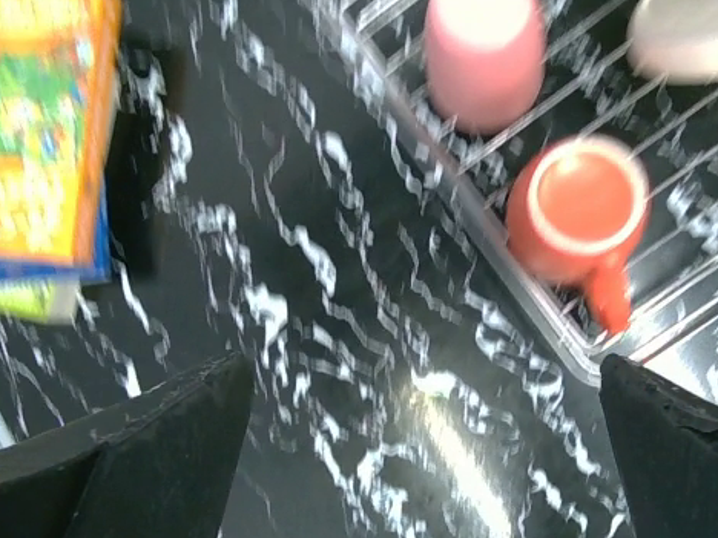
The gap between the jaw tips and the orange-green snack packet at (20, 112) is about 42.1 centimeters.
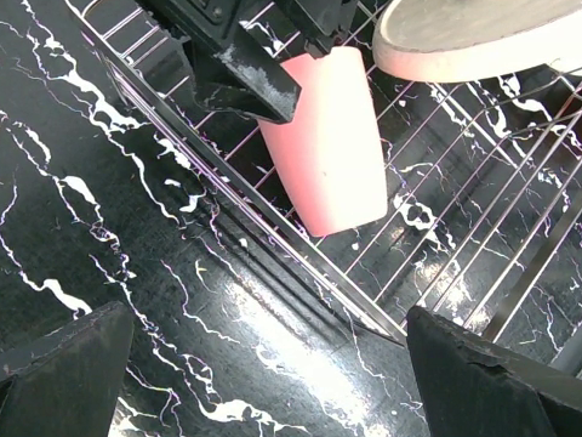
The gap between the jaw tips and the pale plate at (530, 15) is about 20.5 centimeters.
